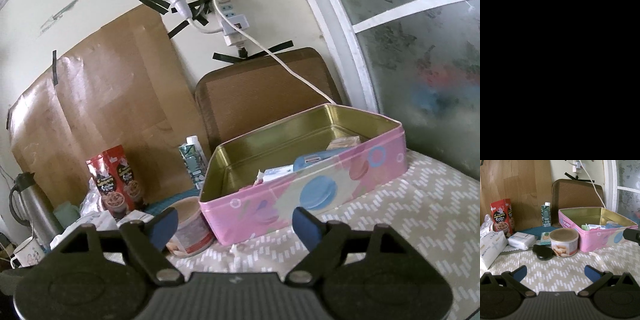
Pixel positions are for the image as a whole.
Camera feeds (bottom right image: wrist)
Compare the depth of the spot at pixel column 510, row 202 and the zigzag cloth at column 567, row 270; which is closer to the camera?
zigzag cloth at column 567, row 270
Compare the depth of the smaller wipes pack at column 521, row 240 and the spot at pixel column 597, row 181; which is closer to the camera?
smaller wipes pack at column 521, row 240
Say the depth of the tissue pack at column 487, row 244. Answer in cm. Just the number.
22.5
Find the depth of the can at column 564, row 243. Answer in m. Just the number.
0.226
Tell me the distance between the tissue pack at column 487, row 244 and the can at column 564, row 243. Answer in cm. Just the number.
24.4
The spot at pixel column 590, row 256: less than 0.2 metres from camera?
Nope.
